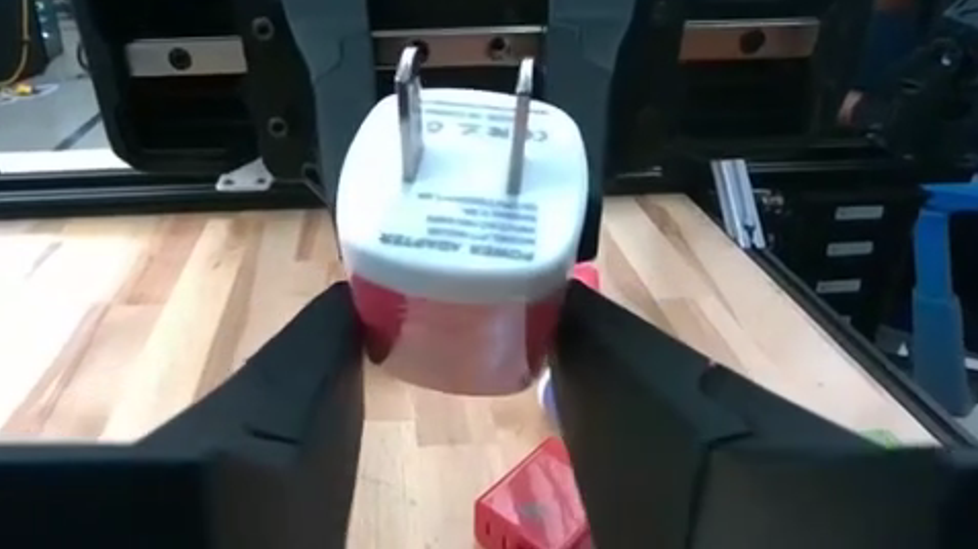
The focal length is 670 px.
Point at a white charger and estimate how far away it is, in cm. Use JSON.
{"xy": [464, 175], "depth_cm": 8.3}
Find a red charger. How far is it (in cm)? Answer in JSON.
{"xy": [527, 509], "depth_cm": 28.5}
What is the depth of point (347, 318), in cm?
8.9
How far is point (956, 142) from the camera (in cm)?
62.7
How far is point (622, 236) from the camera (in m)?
0.561
